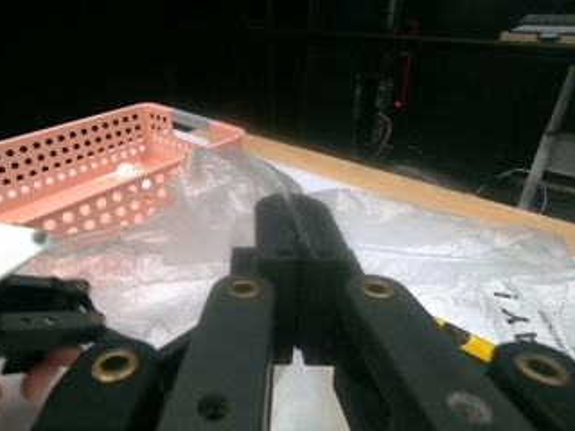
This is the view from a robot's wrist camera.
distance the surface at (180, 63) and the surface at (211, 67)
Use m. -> Looks like 0.139 m.
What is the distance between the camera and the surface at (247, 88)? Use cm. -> It's about 152.8 cm away.
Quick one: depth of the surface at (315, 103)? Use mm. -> Its depth is about 1833 mm.
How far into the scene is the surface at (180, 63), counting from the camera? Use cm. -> Maybe 125.3 cm.
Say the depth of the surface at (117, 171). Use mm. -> Maybe 528 mm.
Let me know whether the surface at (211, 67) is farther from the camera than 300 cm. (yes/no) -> no
